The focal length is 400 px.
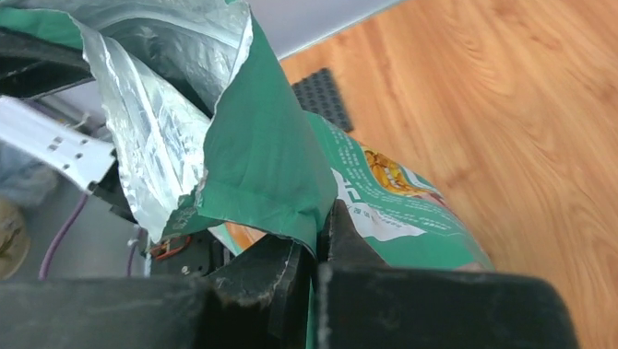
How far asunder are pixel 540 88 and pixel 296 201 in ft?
1.439

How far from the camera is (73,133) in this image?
1.560 ft

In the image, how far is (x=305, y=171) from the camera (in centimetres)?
11.5

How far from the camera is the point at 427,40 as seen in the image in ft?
1.795

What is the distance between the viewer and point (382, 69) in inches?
22.10

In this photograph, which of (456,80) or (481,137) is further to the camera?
(456,80)

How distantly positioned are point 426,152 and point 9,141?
484mm

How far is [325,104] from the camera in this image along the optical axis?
573 millimetres

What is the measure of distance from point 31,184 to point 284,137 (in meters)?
0.817

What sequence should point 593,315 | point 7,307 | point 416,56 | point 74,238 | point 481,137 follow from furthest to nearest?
point 74,238 > point 416,56 > point 481,137 > point 593,315 > point 7,307

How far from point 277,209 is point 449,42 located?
0.504 meters

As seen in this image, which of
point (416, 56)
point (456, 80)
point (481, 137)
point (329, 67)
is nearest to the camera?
point (481, 137)

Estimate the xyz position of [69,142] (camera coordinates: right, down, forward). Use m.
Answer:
(-0.279, -0.038, 0.472)

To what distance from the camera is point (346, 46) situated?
2.018 feet

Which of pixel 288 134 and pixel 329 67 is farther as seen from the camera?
pixel 329 67

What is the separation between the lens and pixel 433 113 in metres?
0.491

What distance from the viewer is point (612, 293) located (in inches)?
13.00

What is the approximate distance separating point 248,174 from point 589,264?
372mm

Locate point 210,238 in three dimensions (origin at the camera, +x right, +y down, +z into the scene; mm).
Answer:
(-133, 87, 548)

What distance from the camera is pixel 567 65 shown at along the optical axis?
437 mm

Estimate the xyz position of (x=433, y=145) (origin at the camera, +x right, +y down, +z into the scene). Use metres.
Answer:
(0.151, -0.036, 0.471)

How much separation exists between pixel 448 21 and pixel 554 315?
23.26 inches

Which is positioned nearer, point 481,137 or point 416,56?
point 481,137
